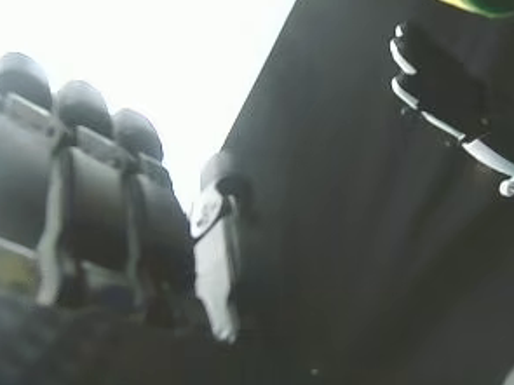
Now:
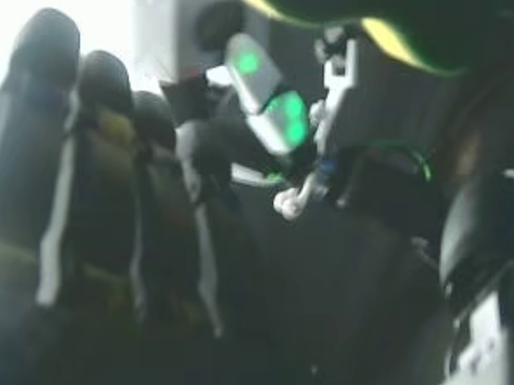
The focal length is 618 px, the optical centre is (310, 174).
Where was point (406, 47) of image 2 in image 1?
out of view
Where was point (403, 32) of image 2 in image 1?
out of view
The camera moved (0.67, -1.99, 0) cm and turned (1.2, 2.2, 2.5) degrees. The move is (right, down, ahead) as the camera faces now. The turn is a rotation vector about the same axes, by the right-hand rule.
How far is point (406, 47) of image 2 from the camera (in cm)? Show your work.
In image 1: out of view, so can't triangulate
Estimated depth: about 21.6 cm
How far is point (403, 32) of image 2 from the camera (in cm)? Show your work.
In image 1: out of view, so can't triangulate
Estimated depth: about 21.0 cm
